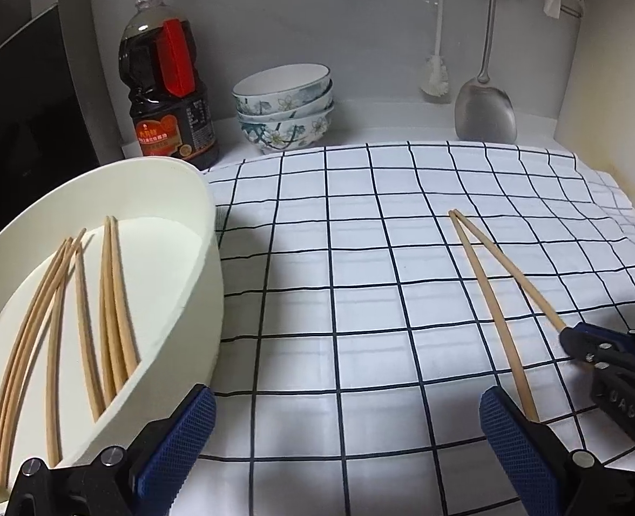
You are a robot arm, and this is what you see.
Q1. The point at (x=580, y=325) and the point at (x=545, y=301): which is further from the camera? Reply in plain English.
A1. Ranking the point at (x=580, y=325) and the point at (x=545, y=301) by depth, the farther comes out as the point at (x=545, y=301).

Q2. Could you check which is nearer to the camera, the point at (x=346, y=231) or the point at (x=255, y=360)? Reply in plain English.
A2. Of the point at (x=255, y=360) and the point at (x=346, y=231), the one nearer the lens is the point at (x=255, y=360).

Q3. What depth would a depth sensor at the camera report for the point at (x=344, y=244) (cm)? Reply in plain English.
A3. Seen from the camera, the point at (x=344, y=244) lies at a depth of 26.2cm.

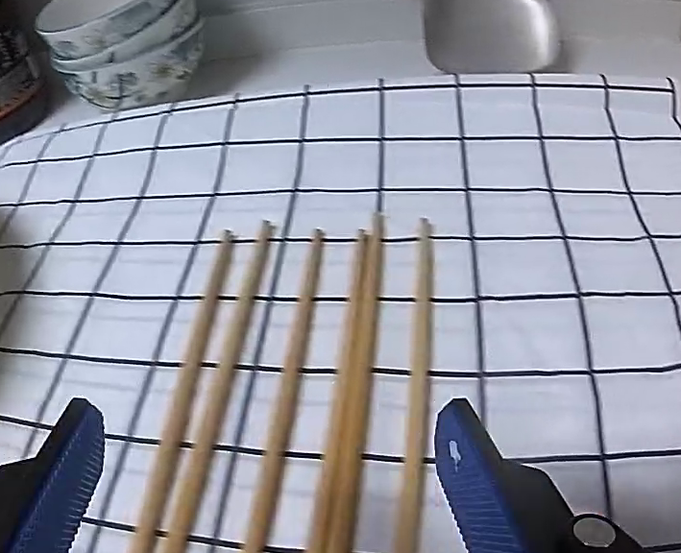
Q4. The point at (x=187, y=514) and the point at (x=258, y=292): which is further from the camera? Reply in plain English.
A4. Ranking the point at (x=187, y=514) and the point at (x=258, y=292) by depth, the farther comes out as the point at (x=258, y=292).

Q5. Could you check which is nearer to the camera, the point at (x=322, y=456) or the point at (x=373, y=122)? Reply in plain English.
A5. Of the point at (x=373, y=122) and the point at (x=322, y=456), the one nearer the lens is the point at (x=322, y=456).

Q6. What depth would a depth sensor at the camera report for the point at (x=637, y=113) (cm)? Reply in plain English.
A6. Seen from the camera, the point at (x=637, y=113) lies at a depth of 32.2cm.

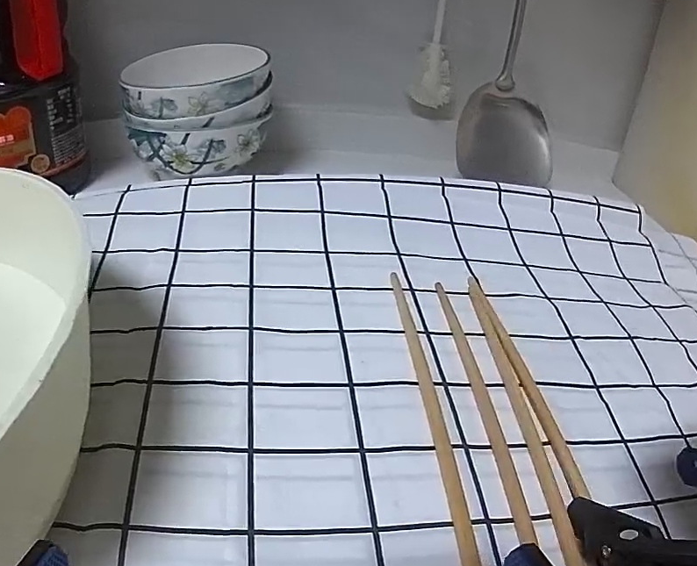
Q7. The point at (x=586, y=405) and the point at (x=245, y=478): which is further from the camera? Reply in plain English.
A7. Ranking the point at (x=586, y=405) and the point at (x=245, y=478) by depth, the farther comes out as the point at (x=586, y=405).

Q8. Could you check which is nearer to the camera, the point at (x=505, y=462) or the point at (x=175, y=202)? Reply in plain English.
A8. Of the point at (x=175, y=202) and the point at (x=505, y=462), the one nearer the lens is the point at (x=505, y=462).

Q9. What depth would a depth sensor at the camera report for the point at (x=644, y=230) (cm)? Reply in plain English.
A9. Seen from the camera, the point at (x=644, y=230) lies at a depth of 43.4cm.

